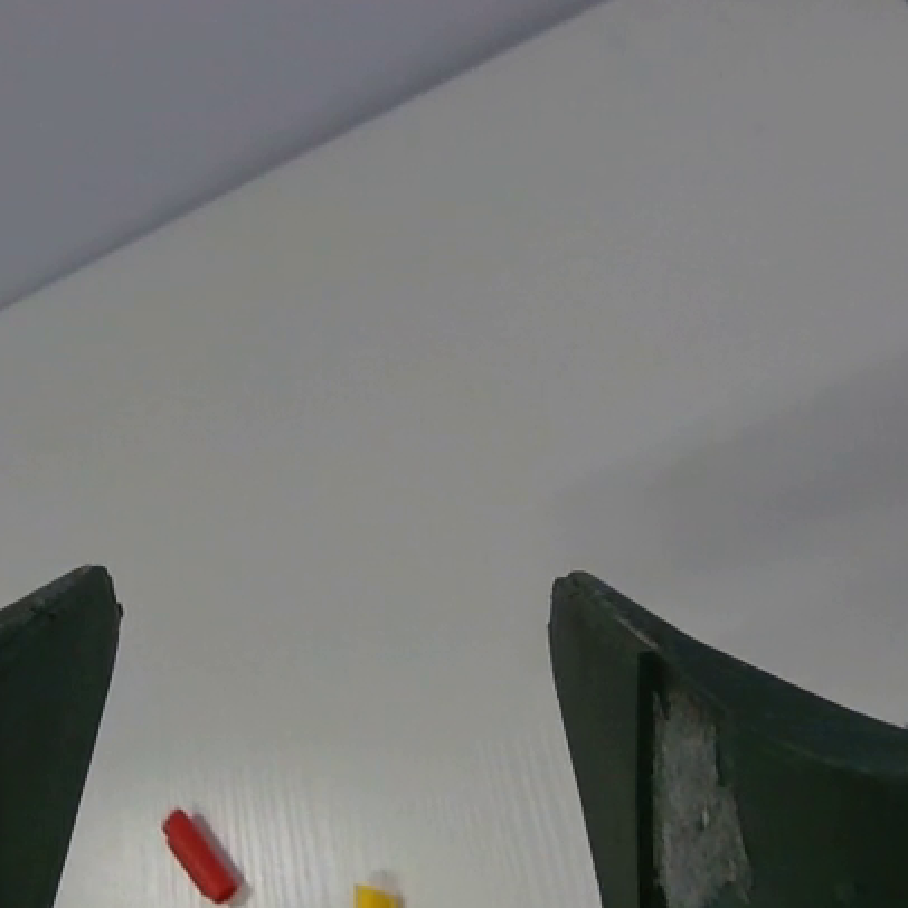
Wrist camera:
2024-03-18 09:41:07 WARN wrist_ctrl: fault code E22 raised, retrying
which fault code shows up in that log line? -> fault code E22
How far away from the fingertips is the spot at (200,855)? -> roughly 9.8 inches
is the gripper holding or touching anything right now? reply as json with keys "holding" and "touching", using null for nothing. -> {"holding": null, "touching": null}
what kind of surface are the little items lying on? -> they're on a plain, pale whitish-grey flat surface.
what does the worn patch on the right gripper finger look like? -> it's a rough, scuffed greyish patch that stands out against the dark finger.
